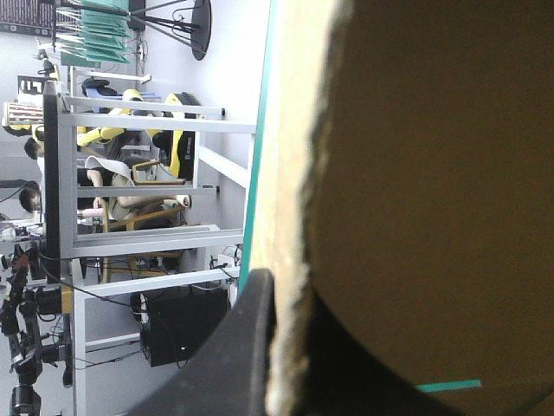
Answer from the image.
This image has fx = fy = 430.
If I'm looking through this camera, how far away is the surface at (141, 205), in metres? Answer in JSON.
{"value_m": 3.630}
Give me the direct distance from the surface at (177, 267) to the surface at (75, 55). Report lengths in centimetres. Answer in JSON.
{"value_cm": 197.0}
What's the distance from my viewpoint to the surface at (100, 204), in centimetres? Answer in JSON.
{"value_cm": 346.2}
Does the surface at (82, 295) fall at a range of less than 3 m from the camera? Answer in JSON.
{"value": true}
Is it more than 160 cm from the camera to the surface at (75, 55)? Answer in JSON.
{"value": true}
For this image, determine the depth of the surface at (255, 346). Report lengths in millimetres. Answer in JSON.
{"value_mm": 79}
